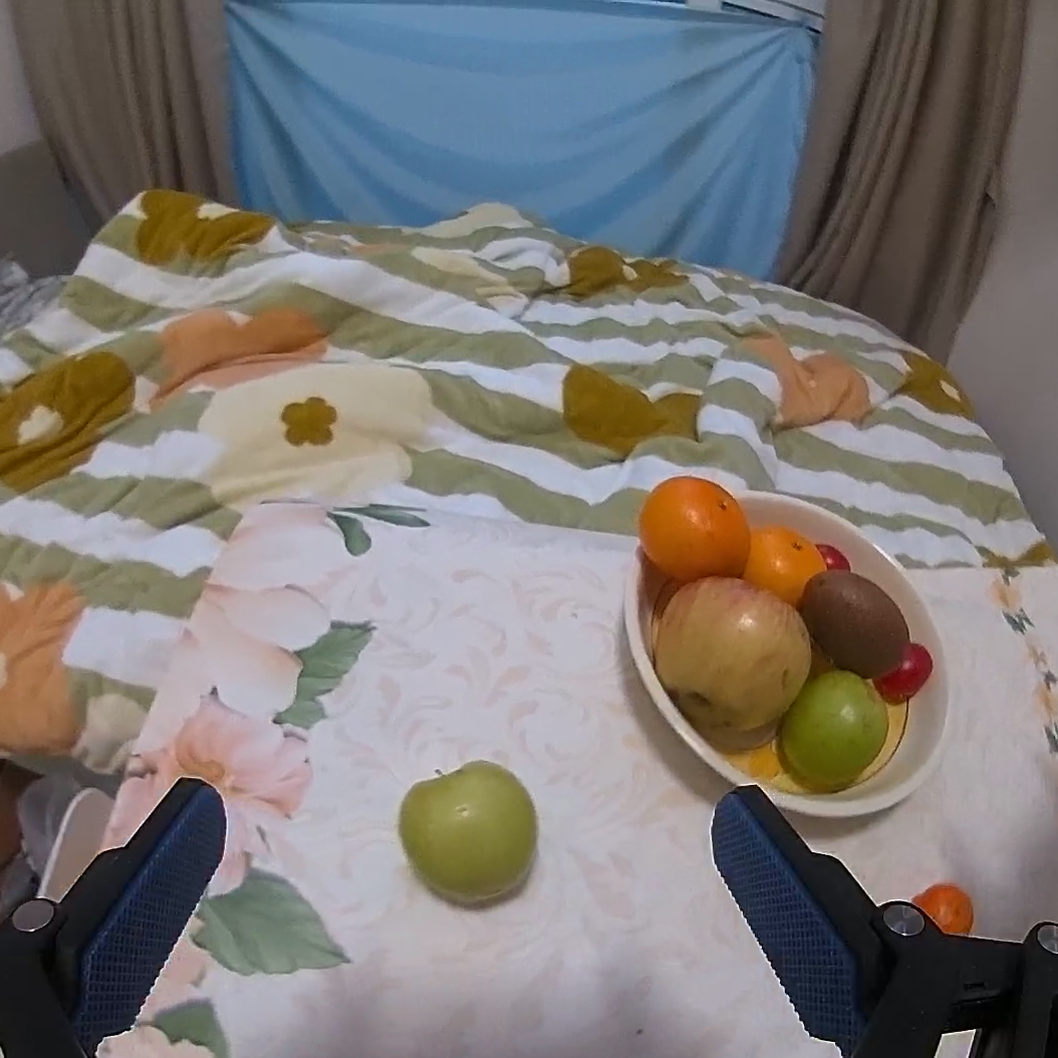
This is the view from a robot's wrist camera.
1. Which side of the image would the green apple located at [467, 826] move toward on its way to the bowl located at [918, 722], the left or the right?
right
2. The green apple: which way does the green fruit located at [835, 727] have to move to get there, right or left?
left
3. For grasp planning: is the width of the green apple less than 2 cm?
no
